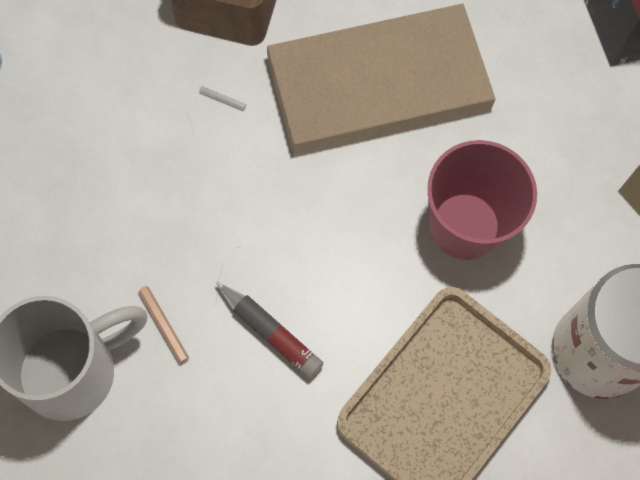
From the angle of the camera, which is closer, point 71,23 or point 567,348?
point 567,348

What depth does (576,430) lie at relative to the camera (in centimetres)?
80.3

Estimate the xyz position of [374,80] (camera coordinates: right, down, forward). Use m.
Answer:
(0.043, -0.126, 0.859)

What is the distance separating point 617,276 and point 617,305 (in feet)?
0.066

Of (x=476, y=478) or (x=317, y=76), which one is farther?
(x=317, y=76)

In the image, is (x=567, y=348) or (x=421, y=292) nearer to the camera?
(x=567, y=348)

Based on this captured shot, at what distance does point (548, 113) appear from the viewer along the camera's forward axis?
883 mm

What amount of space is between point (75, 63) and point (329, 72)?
20.8cm

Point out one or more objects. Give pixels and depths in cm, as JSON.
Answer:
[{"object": "cup", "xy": [479, 198], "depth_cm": 85.4}, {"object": "tray", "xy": [444, 393], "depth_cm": 80.6}]

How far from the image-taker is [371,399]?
0.803 m

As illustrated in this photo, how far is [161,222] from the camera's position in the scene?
0.844m

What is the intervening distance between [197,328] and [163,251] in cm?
6.7

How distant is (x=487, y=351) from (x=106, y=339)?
0.925 ft

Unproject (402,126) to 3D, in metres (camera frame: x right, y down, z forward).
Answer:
(0.065, -0.090, 0.862)

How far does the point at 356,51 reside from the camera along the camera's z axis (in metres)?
0.867

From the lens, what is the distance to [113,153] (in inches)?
33.87

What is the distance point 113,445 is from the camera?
0.790 meters

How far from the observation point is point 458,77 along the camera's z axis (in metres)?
0.863
